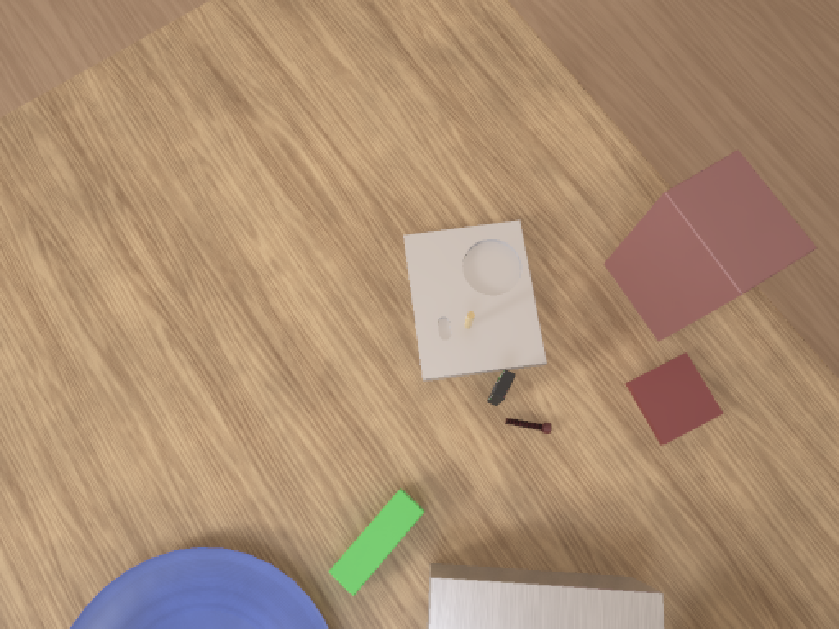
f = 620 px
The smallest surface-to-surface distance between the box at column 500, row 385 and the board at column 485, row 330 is 0.6 centimetres.
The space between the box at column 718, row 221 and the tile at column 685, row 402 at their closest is 1.8 centimetres.
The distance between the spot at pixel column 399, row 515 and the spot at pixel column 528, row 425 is 12.5 centimetres.
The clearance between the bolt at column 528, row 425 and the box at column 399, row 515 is 9.3 centimetres.
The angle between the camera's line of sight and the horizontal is 76°.
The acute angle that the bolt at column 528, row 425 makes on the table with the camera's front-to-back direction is 78°.
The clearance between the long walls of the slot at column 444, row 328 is 1.0 centimetres.
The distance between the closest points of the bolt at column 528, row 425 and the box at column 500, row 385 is 1.1 centimetres.
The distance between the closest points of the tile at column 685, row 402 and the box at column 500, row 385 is 9.7 centimetres.
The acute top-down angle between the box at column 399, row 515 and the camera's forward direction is 43°.
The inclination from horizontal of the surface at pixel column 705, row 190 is 0°.
